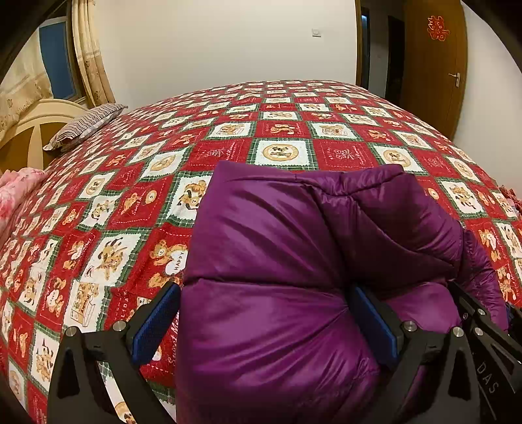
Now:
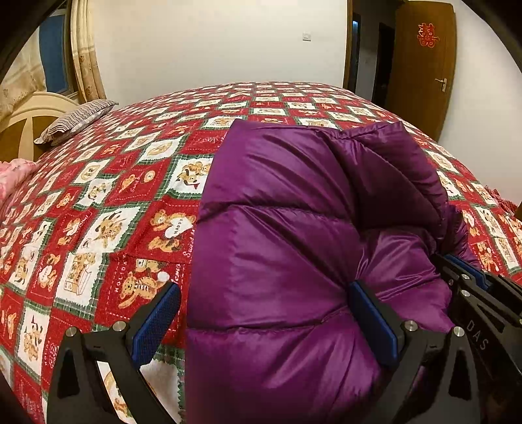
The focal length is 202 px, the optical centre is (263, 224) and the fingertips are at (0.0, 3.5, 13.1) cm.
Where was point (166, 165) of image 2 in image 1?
[168, 184]
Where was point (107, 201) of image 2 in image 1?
[110, 223]
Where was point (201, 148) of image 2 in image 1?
[205, 163]
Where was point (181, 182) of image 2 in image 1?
[183, 206]
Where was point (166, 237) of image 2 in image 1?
[166, 274]
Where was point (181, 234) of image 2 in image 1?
[182, 272]
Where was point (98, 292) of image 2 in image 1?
[102, 327]
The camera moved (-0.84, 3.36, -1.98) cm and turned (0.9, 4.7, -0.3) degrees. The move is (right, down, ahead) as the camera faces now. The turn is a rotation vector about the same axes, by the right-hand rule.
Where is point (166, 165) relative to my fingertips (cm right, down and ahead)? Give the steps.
In image 1: (168, 184)
Lens distortion: too large to triangulate
Estimated depth ≈ 25.7 cm
Right of the camera ≈ -13.8 cm
Down from the camera ≈ -8.6 cm
Offset = (right, down, depth) - fingertips = (-13.8, -8.6, 25.7) - (0.0, 3.5, 13.1) = (-13.8, -12.1, 12.6) cm
Would the fingertips close on that exact spot? no
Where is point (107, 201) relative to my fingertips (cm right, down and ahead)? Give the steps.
In image 1: (110, 223)
Lens distortion: noticeable, but triangulation still works here
Corrected for the turn = (110, 223) rotated by (-0.9, -4.7, 0.3) degrees = (82, 225)
Shift in x = 82 - 107 = -25 px
Pixels from centre = 82 - 263 = -181 px
Depth = (focal length * move right - pixels from centre * move ahead) / shift = (202 * (-0.84) - (-181) * (-1.98)) / (-25) = (-169.68 - 358.38) / (-25) = -528.06 / (-25) = 21.1 cm
Right of the camera ≈ -21.0 cm
Down from the camera ≈ -3.2 cm
Offset = (right, down, depth) - fingertips = (-21.0, -3.2, 21.1) - (0.0, 3.5, 13.1) = (-21.0, -6.7, 8.0) cm
Would the fingertips close on that exact spot? no
